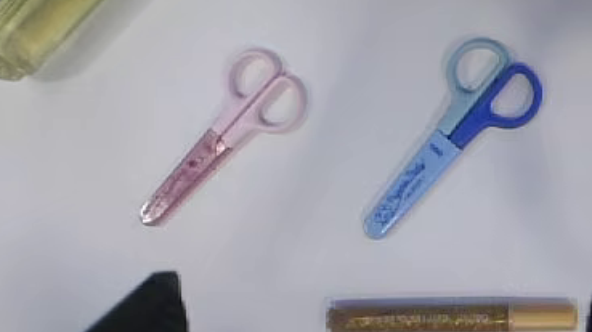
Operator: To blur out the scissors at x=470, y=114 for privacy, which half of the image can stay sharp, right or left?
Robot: left
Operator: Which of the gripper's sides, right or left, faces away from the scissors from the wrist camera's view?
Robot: left
